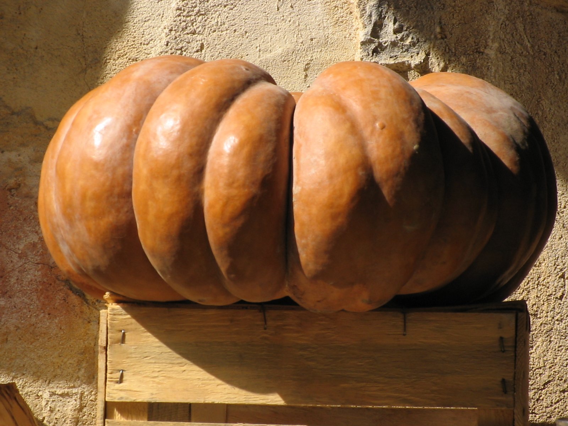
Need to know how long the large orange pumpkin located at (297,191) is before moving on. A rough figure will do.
45 cm
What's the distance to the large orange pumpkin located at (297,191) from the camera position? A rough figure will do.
73 cm
